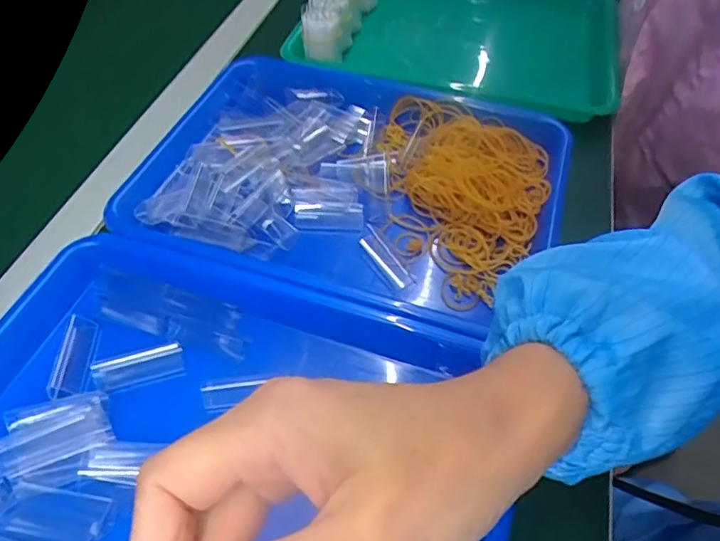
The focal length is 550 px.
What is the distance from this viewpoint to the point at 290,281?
1.234ft

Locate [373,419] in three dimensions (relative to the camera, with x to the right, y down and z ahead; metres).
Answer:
(0.004, 0.043, 0.161)

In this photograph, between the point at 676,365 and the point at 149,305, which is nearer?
the point at 676,365

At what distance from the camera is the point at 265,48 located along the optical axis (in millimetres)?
561

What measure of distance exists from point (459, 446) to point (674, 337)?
0.096m

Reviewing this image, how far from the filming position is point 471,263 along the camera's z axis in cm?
41.4

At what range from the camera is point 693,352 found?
20.1 centimetres

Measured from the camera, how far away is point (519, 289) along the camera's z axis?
22.4cm

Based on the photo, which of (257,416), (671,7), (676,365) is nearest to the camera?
(257,416)

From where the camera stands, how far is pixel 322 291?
372 millimetres

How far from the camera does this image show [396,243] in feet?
1.388

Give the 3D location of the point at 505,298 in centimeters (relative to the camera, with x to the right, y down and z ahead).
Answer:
(6.1, 1.2, 23.0)

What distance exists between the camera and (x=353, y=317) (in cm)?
36.4

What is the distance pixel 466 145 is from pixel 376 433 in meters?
0.365

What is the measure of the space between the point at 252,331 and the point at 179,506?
0.219 metres

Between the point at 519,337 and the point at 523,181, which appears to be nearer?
the point at 519,337

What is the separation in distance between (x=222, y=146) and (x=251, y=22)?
21.5 centimetres

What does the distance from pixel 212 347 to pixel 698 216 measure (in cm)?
29.1

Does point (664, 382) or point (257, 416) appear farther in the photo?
point (664, 382)

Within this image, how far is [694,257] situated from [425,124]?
1.042ft

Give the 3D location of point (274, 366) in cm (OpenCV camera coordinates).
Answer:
(-5.7, 6.4, 36.6)

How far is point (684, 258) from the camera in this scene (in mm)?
235

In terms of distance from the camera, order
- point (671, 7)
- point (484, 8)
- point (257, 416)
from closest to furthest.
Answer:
point (257, 416)
point (671, 7)
point (484, 8)
